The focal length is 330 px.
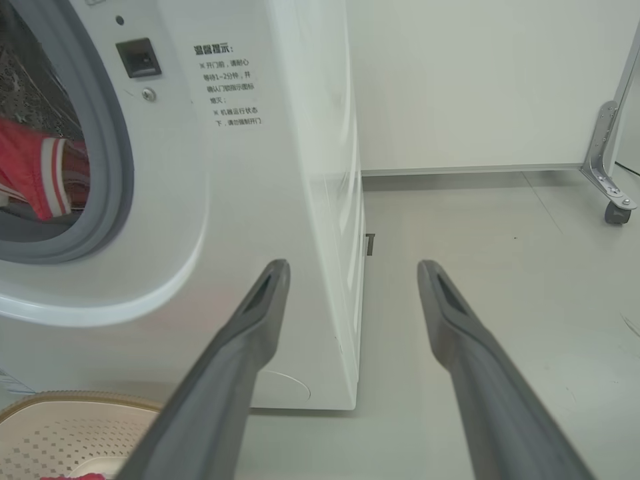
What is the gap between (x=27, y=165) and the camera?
285 millimetres

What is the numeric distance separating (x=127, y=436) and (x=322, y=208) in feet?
1.27

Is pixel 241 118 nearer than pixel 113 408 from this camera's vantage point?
Yes

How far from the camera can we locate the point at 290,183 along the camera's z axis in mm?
218

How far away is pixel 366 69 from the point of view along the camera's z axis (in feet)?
2.36

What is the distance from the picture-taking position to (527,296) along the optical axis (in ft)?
1.88

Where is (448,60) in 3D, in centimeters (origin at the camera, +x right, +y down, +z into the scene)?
(27.4, -38.4, 67.6)

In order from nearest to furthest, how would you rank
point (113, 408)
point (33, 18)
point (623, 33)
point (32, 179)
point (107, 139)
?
point (33, 18)
point (107, 139)
point (32, 179)
point (113, 408)
point (623, 33)

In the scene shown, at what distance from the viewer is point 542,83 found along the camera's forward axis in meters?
0.67

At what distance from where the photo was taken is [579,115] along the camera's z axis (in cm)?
69.9

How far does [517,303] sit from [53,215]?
66.4 cm

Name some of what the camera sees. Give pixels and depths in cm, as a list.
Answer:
- caster (613, 213): 66.9 cm

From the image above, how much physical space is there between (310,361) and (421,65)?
2.145ft

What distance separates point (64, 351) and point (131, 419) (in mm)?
120

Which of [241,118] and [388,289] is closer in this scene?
[241,118]

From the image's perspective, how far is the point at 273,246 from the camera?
0.26 metres

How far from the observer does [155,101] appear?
8.33 inches

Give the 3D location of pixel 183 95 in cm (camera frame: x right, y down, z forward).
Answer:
(-8.4, -8.9, 20.5)
